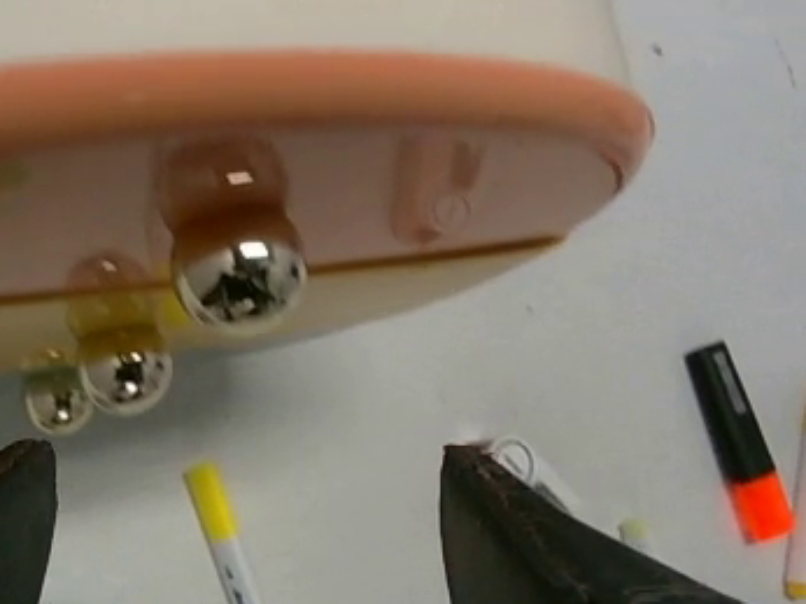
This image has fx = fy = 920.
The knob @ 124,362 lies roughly 7.1 cm from the fingertips.
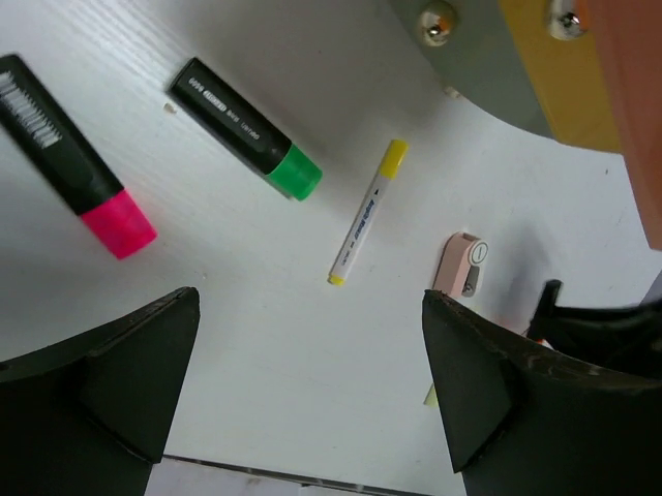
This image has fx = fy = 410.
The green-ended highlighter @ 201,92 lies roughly 13.8 cm from the fingertips.
